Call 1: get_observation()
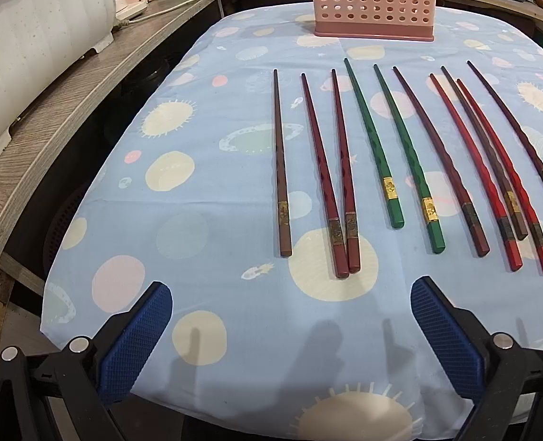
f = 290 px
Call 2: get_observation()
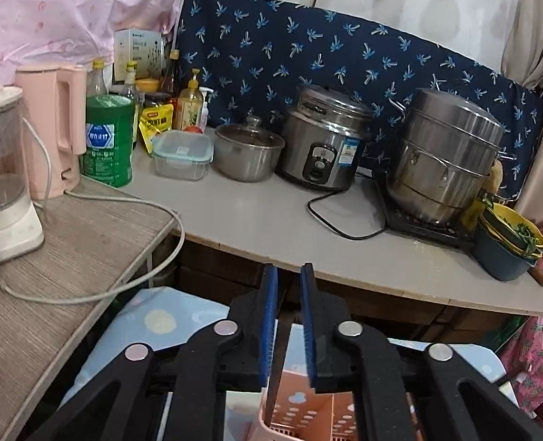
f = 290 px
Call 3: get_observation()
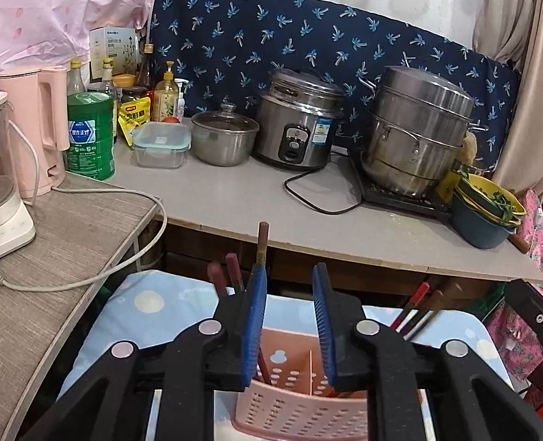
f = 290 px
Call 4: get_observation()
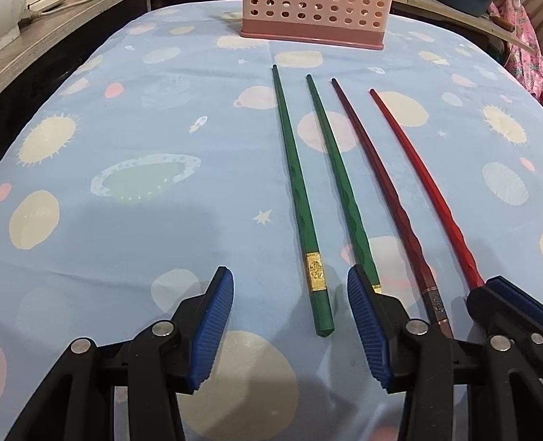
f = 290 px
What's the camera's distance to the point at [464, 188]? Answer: That's 17.4 centimetres.
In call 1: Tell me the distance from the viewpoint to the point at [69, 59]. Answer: The camera is 29.0 centimetres from the point at [69, 59].
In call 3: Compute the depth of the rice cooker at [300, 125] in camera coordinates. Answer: It's about 73.1 centimetres away.
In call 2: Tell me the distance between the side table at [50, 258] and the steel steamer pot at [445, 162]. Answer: Straight line: 78.9 centimetres.
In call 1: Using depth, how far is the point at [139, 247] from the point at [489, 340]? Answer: 21.6 centimetres
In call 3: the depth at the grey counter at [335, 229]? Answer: Depth: 61.5 centimetres.
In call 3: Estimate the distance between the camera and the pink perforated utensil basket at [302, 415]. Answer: 22.4 centimetres.
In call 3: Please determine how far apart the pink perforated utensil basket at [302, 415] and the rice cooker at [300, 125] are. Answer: Looks like 66.5 centimetres.
